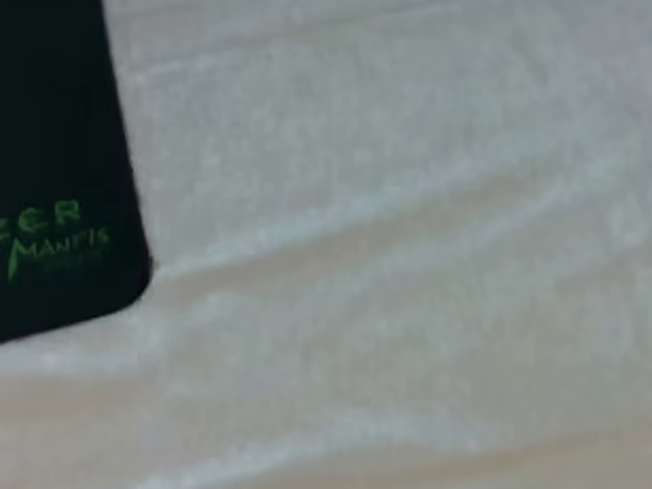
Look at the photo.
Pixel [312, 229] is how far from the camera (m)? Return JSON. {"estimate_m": 0.520}
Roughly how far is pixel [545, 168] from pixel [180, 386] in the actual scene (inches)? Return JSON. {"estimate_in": 6.8}
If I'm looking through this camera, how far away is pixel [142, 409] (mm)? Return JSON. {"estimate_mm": 469}
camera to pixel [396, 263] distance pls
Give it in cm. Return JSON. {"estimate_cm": 50.1}
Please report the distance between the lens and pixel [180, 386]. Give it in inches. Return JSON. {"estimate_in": 18.7}
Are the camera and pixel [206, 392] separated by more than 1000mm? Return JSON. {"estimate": false}
